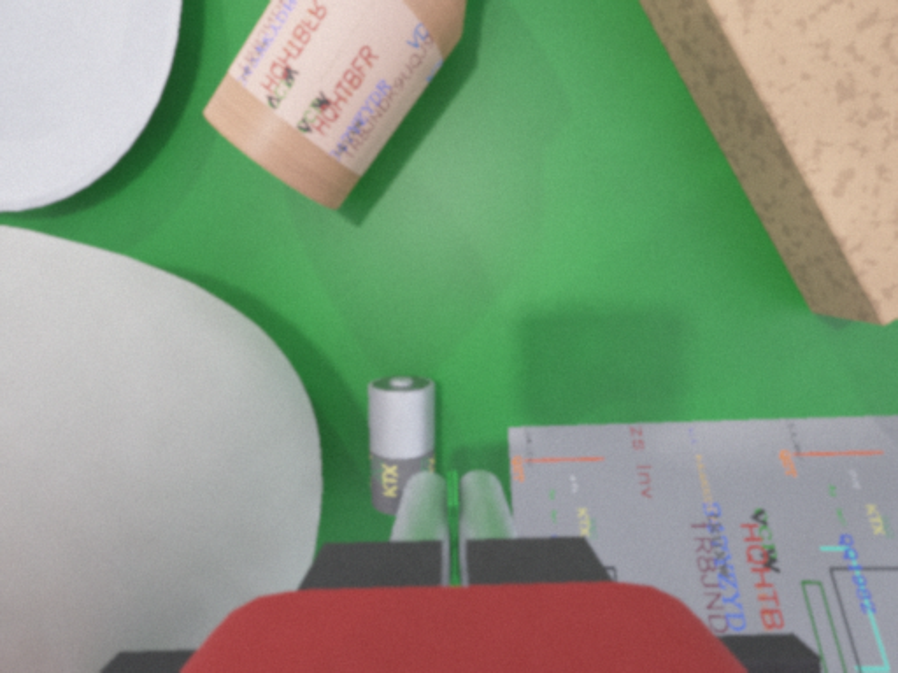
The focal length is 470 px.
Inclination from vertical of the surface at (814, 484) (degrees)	57
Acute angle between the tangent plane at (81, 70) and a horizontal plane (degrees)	0
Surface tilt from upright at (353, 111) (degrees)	41
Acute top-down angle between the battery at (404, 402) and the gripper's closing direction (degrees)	88
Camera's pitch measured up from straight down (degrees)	11
